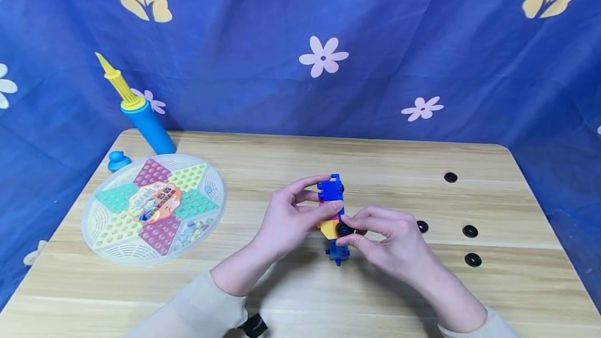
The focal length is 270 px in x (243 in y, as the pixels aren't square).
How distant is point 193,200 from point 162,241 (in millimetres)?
102

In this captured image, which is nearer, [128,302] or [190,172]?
[128,302]

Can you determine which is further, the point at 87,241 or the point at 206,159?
the point at 206,159

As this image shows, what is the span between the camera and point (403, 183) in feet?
1.996

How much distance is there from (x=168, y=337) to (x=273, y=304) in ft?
0.612

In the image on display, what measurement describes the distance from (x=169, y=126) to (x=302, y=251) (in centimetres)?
48.5

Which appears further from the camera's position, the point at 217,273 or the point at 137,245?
the point at 137,245

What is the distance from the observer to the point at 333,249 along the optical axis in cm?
48.7

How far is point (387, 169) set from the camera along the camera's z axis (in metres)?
0.636

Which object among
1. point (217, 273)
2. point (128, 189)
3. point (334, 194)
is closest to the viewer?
point (217, 273)

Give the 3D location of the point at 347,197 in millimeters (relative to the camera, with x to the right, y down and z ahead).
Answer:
(104, 72, 594)

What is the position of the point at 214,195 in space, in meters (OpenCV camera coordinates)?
(-0.184, 0.063, 0.570)

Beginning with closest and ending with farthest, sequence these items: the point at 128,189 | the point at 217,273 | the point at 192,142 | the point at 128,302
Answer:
the point at 217,273 < the point at 128,302 < the point at 128,189 < the point at 192,142

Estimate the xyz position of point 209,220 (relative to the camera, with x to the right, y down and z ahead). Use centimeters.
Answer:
(-18.2, 11.5, 53.3)

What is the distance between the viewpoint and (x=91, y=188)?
0.572m

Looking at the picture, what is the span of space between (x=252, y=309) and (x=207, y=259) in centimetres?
12.5

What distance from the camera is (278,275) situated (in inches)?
19.05

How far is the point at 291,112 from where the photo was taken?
0.608 m

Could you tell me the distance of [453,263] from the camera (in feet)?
1.649

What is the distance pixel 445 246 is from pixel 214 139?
1.927 feet

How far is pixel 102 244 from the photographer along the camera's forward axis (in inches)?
19.57

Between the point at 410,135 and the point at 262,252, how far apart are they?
52.7cm

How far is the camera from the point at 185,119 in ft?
2.074
